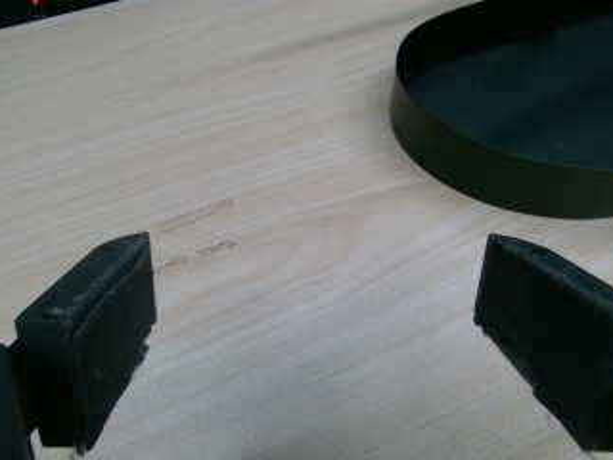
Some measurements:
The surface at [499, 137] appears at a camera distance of 23 centimeters.
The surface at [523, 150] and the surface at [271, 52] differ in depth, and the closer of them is the surface at [523, 150].
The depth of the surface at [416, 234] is 20 centimeters.
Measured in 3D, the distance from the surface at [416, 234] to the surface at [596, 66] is 18 centimeters.
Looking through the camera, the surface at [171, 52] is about 32 centimeters away.
